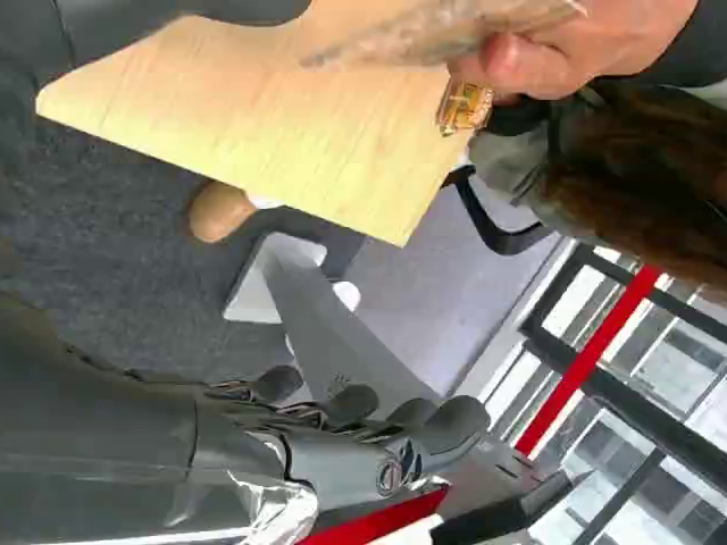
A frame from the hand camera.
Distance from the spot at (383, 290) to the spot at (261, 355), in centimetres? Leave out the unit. 53.3
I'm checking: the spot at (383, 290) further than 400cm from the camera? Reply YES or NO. NO
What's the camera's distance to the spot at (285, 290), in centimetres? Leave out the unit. 137.2
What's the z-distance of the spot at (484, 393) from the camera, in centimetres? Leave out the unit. 274.0
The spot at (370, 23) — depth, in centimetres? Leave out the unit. 40.5
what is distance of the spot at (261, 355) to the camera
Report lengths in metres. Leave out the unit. 1.729
